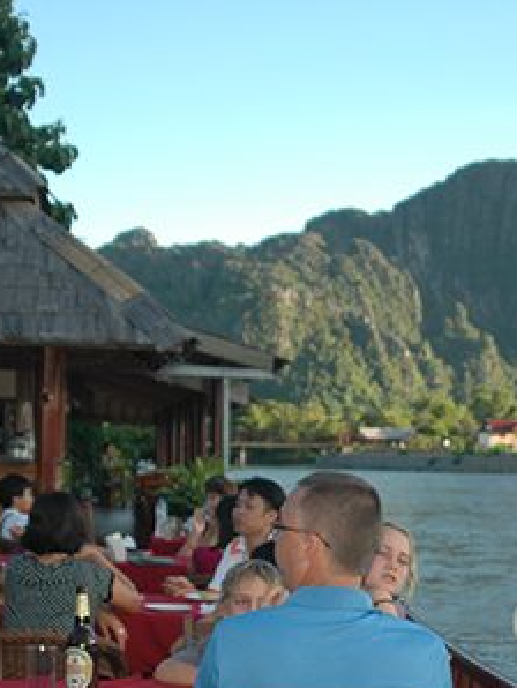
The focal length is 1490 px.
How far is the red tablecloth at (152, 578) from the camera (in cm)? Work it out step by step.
Edge pixels: (120, 569), (187, 571)
True span: about 34.7 cm
Apparent span = sqrt((187 - 120)^2 + (571 - 569)^2) = 67 px
Distance = focal length * true span / apparent span = 1490 * 34.7 / 67 = 771.7 cm
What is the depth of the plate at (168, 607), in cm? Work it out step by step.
Edge pixels: (144, 606), (193, 607)
True span: about 19.8 cm
Apparent span = sqrt((193 - 144)^2 + (607 - 606)^2) = 49 px
Distance = focal length * true span / apparent span = 1490 * 19.8 / 49 = 602.1 cm
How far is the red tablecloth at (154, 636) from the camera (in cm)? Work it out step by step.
Edge pixels: (148, 598), (148, 675)
True span: about 30.3 cm
Apparent span = 675 - 598 = 77 px
Distance = focal length * true span / apparent span = 1490 * 30.3 / 77 = 586.3 cm
